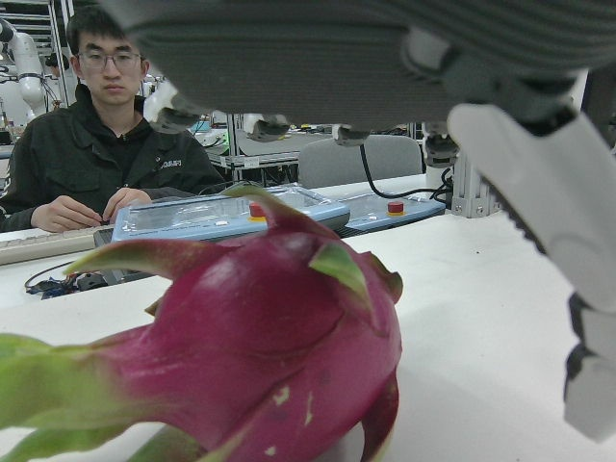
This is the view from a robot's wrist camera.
**Question:** How far is the point at (313,153) from me, looking through this camera?
**Answer:** From the lens, the point at (313,153) is about 53.0 inches away.

**Question:** How far is the point at (34,343) from me, looking through this camera?
**Answer:** From the lens, the point at (34,343) is about 6.4 inches away.

**Question:** How far is the point at (520,120) from me, looking through this camera?
**Answer:** From the lens, the point at (520,120) is about 3.0 inches away.

**Question:** How far is the point at (363,354) from me, looking through this camera?
**Answer:** From the lens, the point at (363,354) is about 6.6 inches away.

**Question:** How far is the point at (132,358) from me, looking through this camera?
**Answer:** From the lens, the point at (132,358) is about 6.2 inches away.

**Question:** How far is the point at (447,19) from me, looking through this camera?
**Answer:** From the lens, the point at (447,19) is about 2.6 inches away.

**Question:** What is the direct line distance between the point at (34,343) and the point at (78,39)?
**Answer:** The point at (78,39) lies at a distance from the point at (34,343) of about 48.2 inches.

